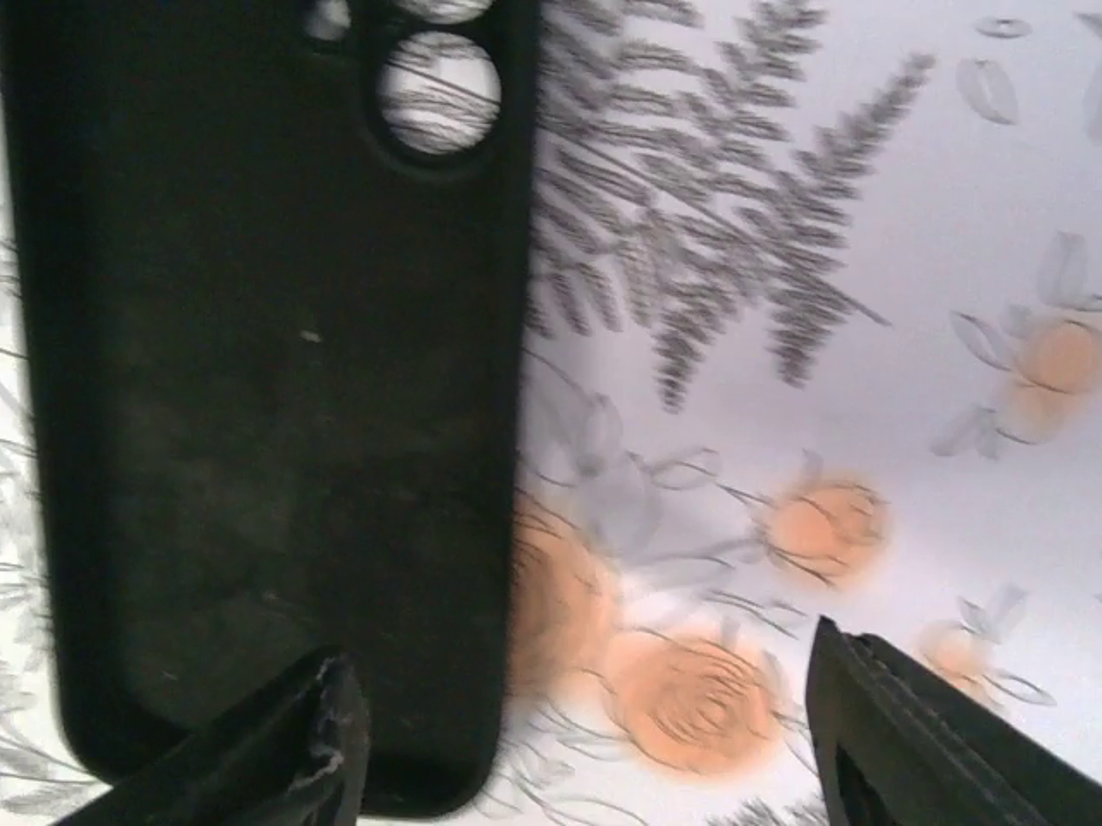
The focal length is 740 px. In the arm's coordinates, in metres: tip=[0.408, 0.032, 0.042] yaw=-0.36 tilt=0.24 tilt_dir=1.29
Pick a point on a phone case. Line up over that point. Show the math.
Phone case: pixel (274, 258)
Going straight down, the gripper lands at: (606, 581)
Gap right in the image ~ -0.051 m
Gap up in the image ~ 0.055 m
Image right, in the arm's axes = (cos(yaw), sin(yaw)) = (cos(-0.36), sin(-0.36)) = (0.936, -0.352)
Image up, in the arm's axes = (-sin(yaw), cos(yaw)) = (0.352, 0.936)
Move = gap right * image right + gap up * image up = -0.051 * (0.936, -0.352) + 0.055 * (0.352, 0.936) = (-0.028, 0.069) m
Target = tip + move = (0.408, 0.032) + (-0.028, 0.069) = (0.380, 0.101) m
Length of the move = sqrt((-0.028)**2 + 0.069**2) = 0.074 m
Already lined up (within 0.02 m)? 0.074 >= 0.02, so no
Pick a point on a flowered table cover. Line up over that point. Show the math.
Flowered table cover: pixel (918, 345)
Going straight down, the gripper lands at: (606, 581)
Gap right in the image ~ 0.048 m
Gap up in the image ~ 0.040 m
Image right, in the arm's axes = (cos(yaw), sin(yaw)) = (cos(-0.36), sin(-0.36)) = (0.936, -0.352)
Image up, in the arm's axes = (-sin(yaw), cos(yaw)) = (0.352, 0.936)
Move = gap right * image right + gap up * image up = 0.048 * (0.936, -0.352) + 0.040 * (0.352, 0.936) = (0.059, 0.021) m
Target = tip + move = (0.408, 0.032) + (0.059, 0.021) = (0.467, 0.053) m
Length of the move = sqrt(0.059**2 + 0.021**2) = 0.063 m
Already lined up (within 0.02 m)? 0.063 >= 0.02, so no
